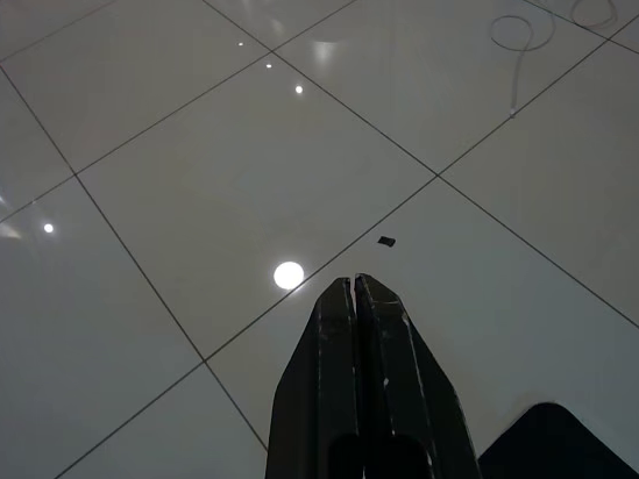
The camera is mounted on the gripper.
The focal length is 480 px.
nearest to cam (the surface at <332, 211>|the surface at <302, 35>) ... the surface at <332, 211>
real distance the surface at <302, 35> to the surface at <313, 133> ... 31 centimeters
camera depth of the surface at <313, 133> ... 101 centimeters
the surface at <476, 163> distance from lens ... 93 centimeters
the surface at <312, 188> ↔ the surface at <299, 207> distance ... 5 centimeters
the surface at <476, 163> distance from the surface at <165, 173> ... 64 centimeters
